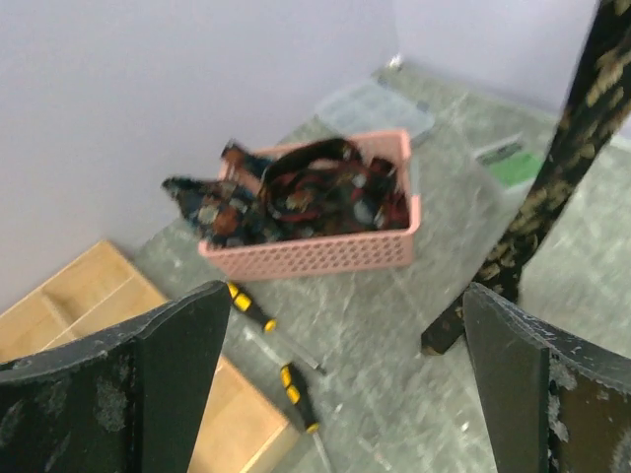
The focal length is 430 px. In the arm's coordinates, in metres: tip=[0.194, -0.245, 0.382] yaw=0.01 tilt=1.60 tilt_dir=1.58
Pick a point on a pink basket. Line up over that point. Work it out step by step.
Pink basket: pixel (373, 250)
Spot straight below the gripper: below the picture
Gap right in the picture ≈ -0.028 m
Gap up in the picture ≈ 0.271 m
Picture right, in the arm's axes = (cos(yaw), sin(yaw)) = (cos(0.01), sin(0.01)) = (1.000, 0.010)
Picture up, in the arm's axes = (-sin(yaw), cos(yaw)) = (-0.010, 1.000)
Move = gap right × picture right + gap up × picture up = -0.028 × (1.000, 0.010) + 0.271 × (-0.010, 1.000) = (-0.031, 0.271) m
Goal = tip + move = (0.194, -0.245) + (-0.031, 0.271) = (0.163, 0.026) m
Distance to move = √((-0.031)² + 0.271²) = 0.273 m
Lined up already (within 0.02 m)? 0.273 ≥ 0.02, so no
